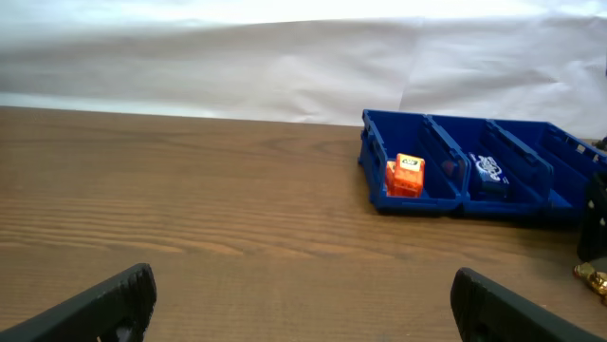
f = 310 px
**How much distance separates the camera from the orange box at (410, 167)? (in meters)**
0.399 meters from the camera.

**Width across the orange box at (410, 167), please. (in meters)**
0.036 meters wide.

